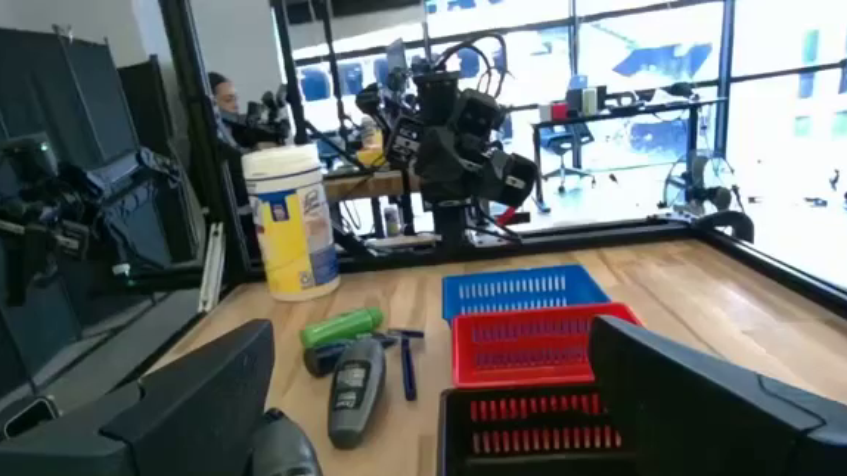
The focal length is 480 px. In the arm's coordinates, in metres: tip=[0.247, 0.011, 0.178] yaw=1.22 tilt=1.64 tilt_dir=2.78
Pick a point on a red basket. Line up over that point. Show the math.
Red basket: pixel (520, 348)
Spot straight below the gripper: below the picture
Error right in the picture ≈ 0.075 m
Error up in the picture ≈ 0.304 m
Picture right, in the arm's axes = (cos(yaw), sin(yaw)) = (cos(1.22), sin(1.22)) = (0.344, 0.939)
Picture up, in the arm's axes = (-sin(yaw), cos(yaw)) = (-0.939, 0.344)
Move = error right · picture right + error up · picture up = 0.075 · (0.344, 0.939) + 0.304 · (-0.939, 0.344) = (-0.260, 0.175) m
New position = tip + move = (0.247, 0.011) + (-0.260, 0.175) = (-0.013, 0.186) m
Distance to move = √((-0.260)² + 0.175²) = 0.313 m
Lined up to begin with (within 0.02 m)? 0.313 ≥ 0.02, so no
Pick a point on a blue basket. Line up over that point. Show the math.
Blue basket: pixel (515, 289)
Spot straight below the gripper: below the picture
Error right in the picture ≈ 0.096 m
Error up in the picture ≈ 0.409 m
Picture right, in the arm's axes = (cos(yaw), sin(yaw)) = (cos(1.22), sin(1.22)) = (0.344, 0.939)
Picture up, in the arm's axes = (-sin(yaw), cos(yaw)) = (-0.939, 0.344)
Move = error right · picture right + error up · picture up = 0.096 · (0.344, 0.939) + 0.409 · (-0.939, 0.344) = (-0.351, 0.231) m
New position = tip + move = (0.247, 0.011) + (-0.351, 0.231) = (-0.104, 0.242) m
Distance to move = √((-0.351)² + 0.231²) = 0.420 m
Lined up to begin with (within 0.02 m)? 0.420 ≥ 0.02, so no
